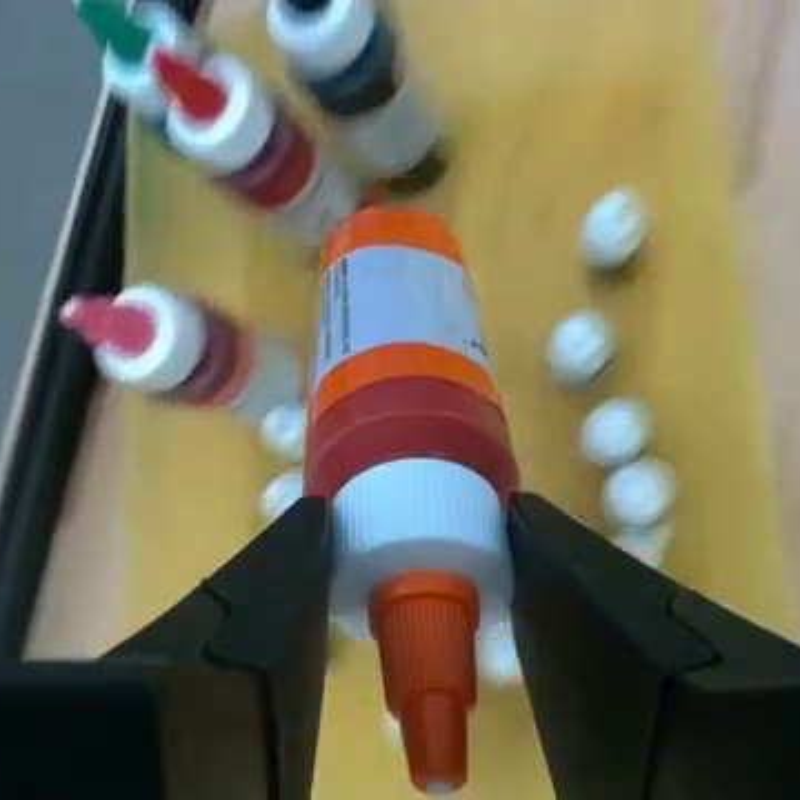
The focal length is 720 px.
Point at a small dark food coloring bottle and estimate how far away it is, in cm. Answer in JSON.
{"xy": [334, 34], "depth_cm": 19.7}
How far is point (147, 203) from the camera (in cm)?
33.4
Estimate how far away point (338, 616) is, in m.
0.097
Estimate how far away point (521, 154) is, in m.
0.271
